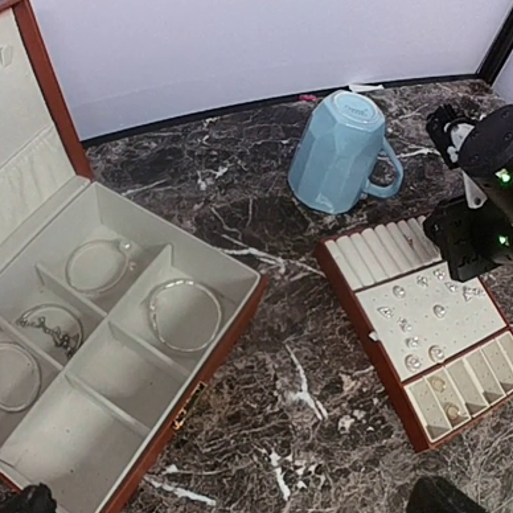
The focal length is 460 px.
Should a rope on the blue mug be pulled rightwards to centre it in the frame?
no

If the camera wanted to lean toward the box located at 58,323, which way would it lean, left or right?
left

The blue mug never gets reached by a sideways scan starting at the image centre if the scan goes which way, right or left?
left

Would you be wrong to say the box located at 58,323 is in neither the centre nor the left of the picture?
yes

